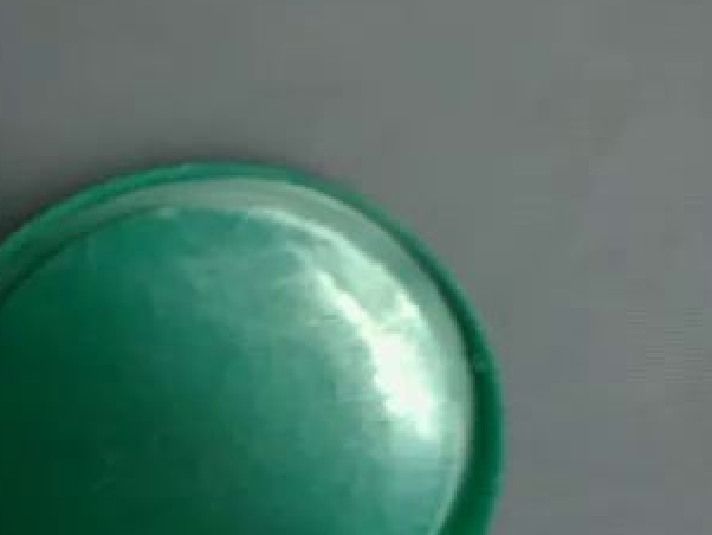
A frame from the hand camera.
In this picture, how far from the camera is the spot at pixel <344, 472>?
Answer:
8.9 in.
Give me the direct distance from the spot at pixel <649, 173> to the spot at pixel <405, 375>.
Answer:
2.0 in.
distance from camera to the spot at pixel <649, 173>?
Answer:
9.1 in.
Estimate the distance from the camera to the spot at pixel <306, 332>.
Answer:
8.7 in.
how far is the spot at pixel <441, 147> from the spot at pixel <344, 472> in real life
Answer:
2.1 in.
